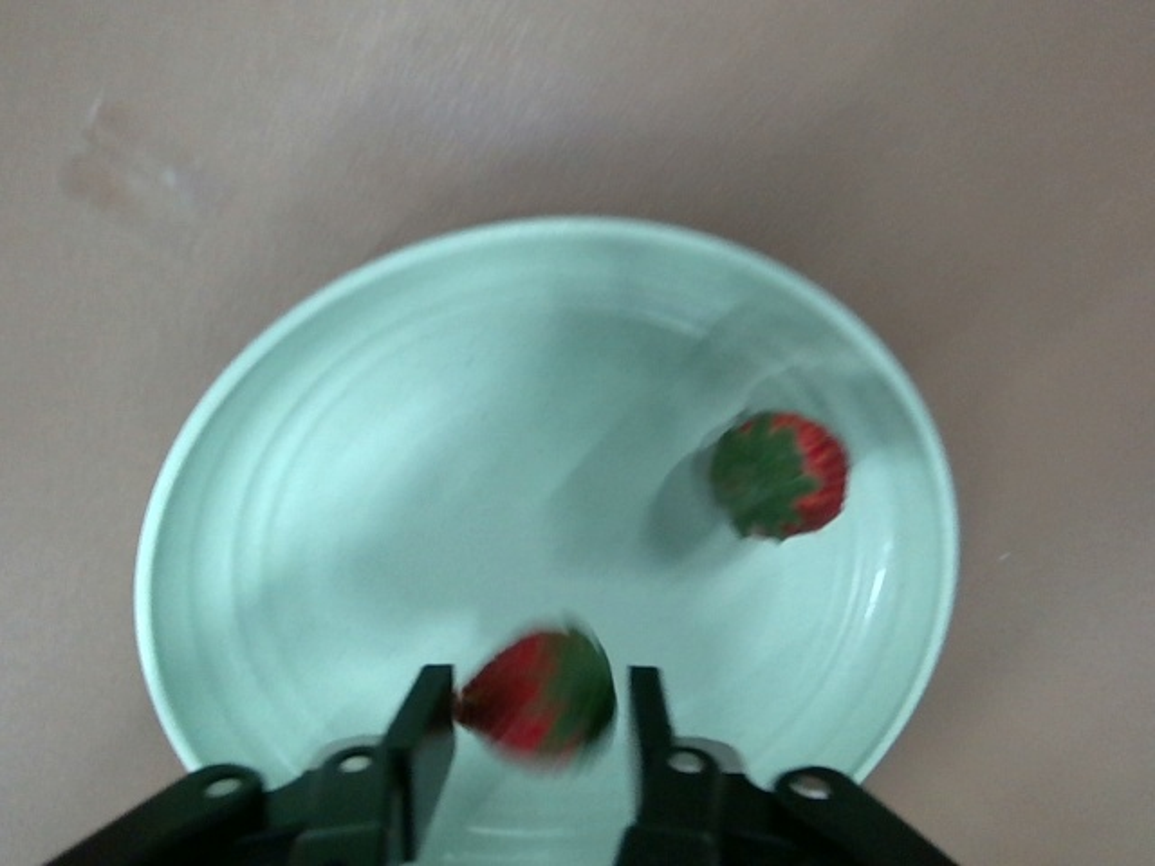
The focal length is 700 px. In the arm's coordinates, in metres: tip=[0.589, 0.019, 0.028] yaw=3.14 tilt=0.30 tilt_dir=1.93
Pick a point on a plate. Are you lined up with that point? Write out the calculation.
Plate: pixel (363, 507)
Going straight down, the gripper lands at: (539, 705)
Offset right in the picture ≈ -0.041 m
Offset up in the picture ≈ 0.038 m
Picture right, in the arm's axes = (cos(yaw), sin(yaw)) = (cos(3.14), sin(3.14)) = (-1.000, 0.002)
Picture up, in the arm's axes = (-sin(yaw), cos(yaw)) = (-0.002, -1.000)
Move = offset right · picture right + offset up · picture up = -0.041 · (-1.000, 0.002) + 0.038 · (-0.002, -1.000) = (0.041, -0.038) m
Target = tip + move = (0.589, 0.019) + (0.041, -0.038) = (0.630, -0.019) m
Distance to move = √(0.041² + (-0.038)²) = 0.056 m
Lined up (within 0.02 m)? 0.056 ≥ 0.02, so no
